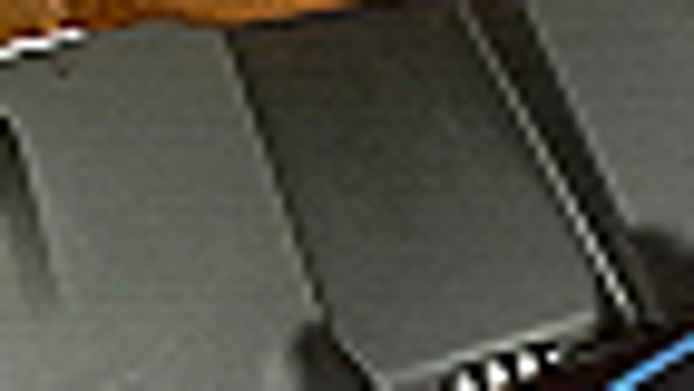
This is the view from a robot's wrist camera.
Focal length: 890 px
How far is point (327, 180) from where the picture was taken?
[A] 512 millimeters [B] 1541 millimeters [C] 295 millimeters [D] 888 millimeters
A
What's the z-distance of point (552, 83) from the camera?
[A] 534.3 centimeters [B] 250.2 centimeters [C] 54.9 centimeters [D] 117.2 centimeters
C
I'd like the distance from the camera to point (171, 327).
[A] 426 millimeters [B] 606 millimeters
A
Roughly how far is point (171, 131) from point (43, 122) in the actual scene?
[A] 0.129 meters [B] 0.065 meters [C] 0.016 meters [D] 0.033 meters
B
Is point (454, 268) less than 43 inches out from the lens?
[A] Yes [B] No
A
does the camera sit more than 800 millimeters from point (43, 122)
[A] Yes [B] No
B
